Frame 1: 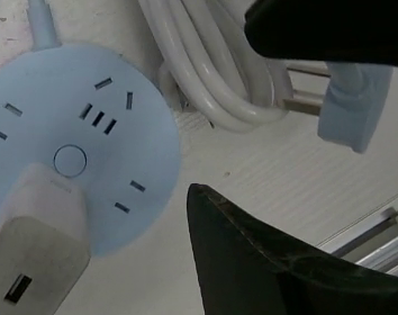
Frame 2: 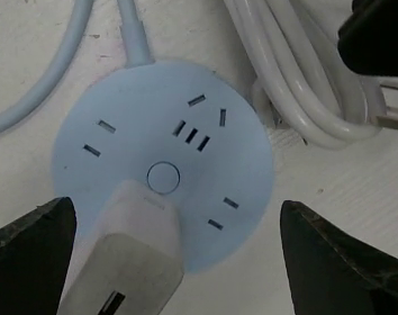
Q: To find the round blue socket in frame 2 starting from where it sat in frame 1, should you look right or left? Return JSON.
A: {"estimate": "right"}
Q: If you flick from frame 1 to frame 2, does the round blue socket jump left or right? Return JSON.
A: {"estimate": "right"}
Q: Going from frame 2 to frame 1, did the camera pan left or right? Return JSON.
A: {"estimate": "right"}
